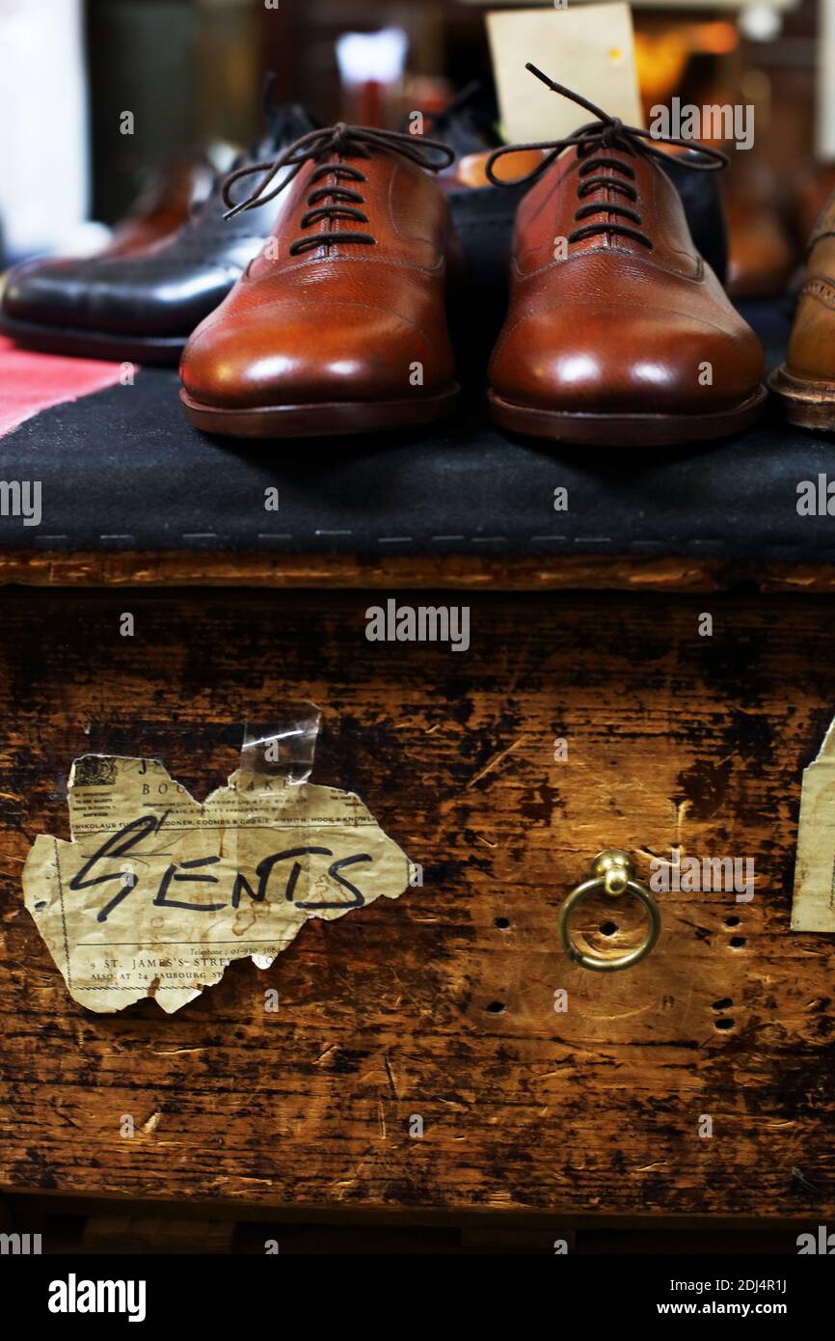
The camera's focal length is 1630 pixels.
The depth of the torn paper label @ 195,876 is 65.8 cm.
The longest side of the shoe's toe cap @ 625,362 is approximately 10.0 cm.
The Euclidean distance from the torn paper label @ 195,876 to the brown shoelace @ 602,161 measures 34.3 cm.
The vector from the brown leather shoe @ 617,302 to the shoe's toe cap @ 625,362 has a length of 3.5 cm.
The object referred to as the torn paper label @ 195,876 is roughly 15.1 cm long.
The distance between the lens and the pair of brown leather shoes @ 390,285 is 63.8 cm.
The estimated depth of the shoe's toe cap @ 625,362 from the camera is 60.0 cm.
